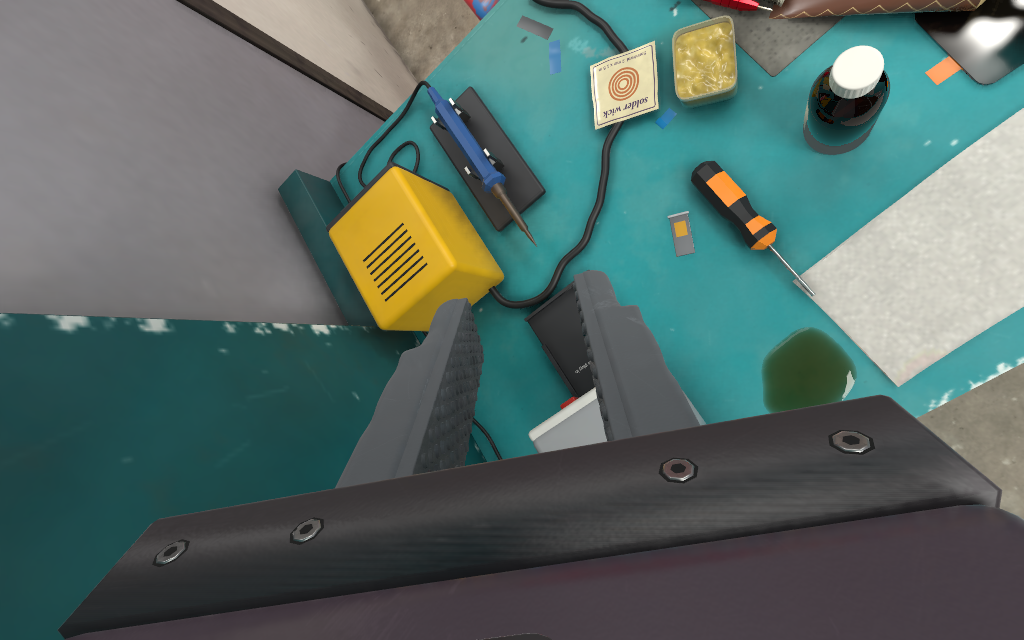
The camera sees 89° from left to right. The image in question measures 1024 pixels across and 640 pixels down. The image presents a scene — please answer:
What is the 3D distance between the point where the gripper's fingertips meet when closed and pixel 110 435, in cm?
21.9

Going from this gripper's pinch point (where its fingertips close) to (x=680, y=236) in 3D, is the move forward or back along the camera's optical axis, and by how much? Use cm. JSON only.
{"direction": "forward", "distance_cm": 24.5}

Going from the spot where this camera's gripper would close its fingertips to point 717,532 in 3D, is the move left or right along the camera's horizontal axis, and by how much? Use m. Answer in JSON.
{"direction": "right", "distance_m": 0.017}

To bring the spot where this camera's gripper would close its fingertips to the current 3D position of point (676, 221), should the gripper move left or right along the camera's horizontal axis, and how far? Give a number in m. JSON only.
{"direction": "right", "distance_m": 0.130}

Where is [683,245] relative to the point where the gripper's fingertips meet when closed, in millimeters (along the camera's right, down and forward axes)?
(135, -60, 244)

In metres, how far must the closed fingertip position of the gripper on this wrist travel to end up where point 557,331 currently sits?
0.281

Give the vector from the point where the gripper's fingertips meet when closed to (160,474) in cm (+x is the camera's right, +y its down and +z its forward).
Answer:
(-18.1, 7.8, 7.5)

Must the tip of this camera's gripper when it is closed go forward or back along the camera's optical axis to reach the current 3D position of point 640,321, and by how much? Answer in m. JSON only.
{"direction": "back", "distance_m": 0.053}

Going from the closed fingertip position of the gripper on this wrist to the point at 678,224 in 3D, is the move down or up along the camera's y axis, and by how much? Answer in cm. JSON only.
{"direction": "up", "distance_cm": 7.7}

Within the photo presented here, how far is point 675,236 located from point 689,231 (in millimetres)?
12

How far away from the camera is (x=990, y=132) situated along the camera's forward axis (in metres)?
0.347

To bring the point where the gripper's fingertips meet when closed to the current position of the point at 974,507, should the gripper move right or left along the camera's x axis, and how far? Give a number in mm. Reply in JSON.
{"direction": "right", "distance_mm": 40}

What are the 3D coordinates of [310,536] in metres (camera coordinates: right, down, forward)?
(-0.027, 0.029, 0.070)

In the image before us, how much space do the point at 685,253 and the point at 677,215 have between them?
3.2 centimetres

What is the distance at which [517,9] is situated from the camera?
504 mm

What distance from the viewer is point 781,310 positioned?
0.398 meters

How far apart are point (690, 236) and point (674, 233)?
0.013 m

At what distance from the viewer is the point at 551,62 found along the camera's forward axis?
0.486m

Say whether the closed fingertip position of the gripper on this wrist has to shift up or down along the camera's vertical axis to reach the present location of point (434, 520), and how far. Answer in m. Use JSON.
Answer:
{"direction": "down", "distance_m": 0.027}

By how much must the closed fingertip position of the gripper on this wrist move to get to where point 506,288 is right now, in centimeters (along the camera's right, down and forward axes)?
(-1.1, -2.9, 31.3)
